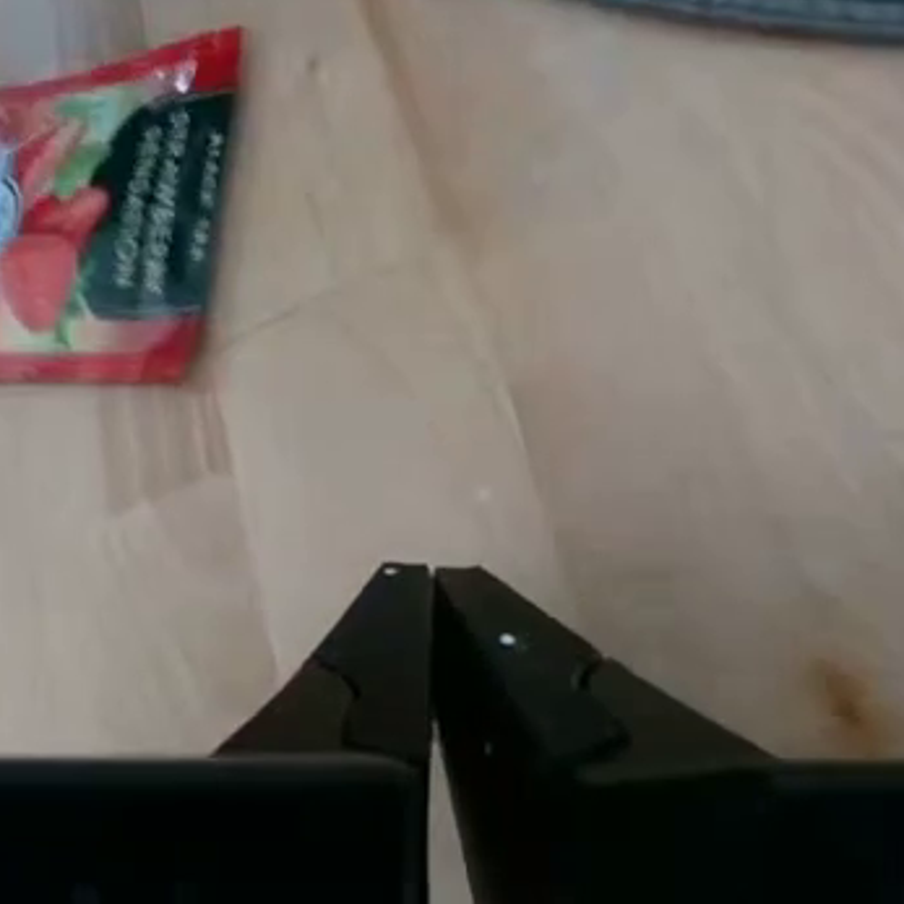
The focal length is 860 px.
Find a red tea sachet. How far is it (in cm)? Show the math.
Position in the image: (76, 230)
Opposite edges: (52, 378), (93, 70)
Apparent size = √((93 - 52)² + (378 - 70)²) = 311 px
Real size ≈ 6.4 cm
Distance = focal length · real size / apparent size = 860 · 6.4 / 311 = 17.7 cm
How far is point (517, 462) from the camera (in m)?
0.117
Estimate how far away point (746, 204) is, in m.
0.109
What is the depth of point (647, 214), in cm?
11.5
